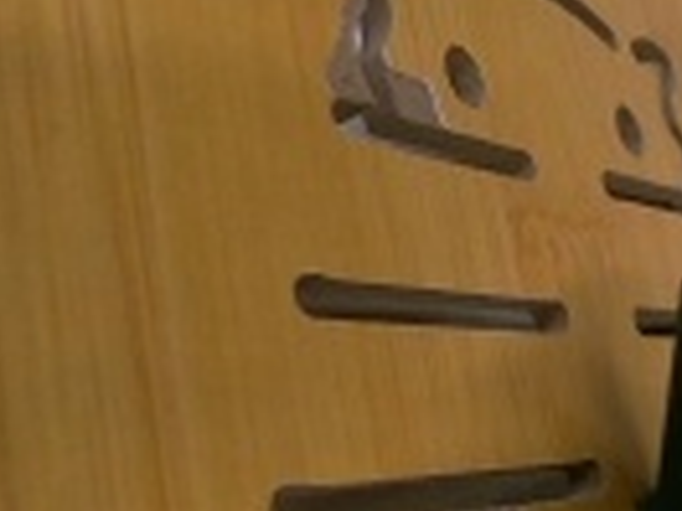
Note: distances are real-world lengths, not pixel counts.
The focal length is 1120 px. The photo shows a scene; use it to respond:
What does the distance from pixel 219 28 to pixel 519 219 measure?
1.44 inches

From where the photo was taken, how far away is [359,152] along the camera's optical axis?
9.2 cm

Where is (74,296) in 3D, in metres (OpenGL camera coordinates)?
(-0.017, -0.003, -0.070)

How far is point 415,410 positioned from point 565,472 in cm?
1.9

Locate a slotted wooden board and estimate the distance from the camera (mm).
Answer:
(297, 317), 82 mm

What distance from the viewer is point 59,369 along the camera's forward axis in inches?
2.66

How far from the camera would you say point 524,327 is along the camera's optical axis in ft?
0.329

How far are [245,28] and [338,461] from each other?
3.4 centimetres

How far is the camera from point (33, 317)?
0.067 metres

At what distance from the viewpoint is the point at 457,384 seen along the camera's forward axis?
3.61 inches

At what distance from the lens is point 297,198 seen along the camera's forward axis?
85 mm

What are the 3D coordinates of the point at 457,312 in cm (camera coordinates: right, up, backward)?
(1.0, -0.5, -9.4)

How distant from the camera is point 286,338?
0.081 m

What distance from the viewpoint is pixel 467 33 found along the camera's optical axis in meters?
0.111
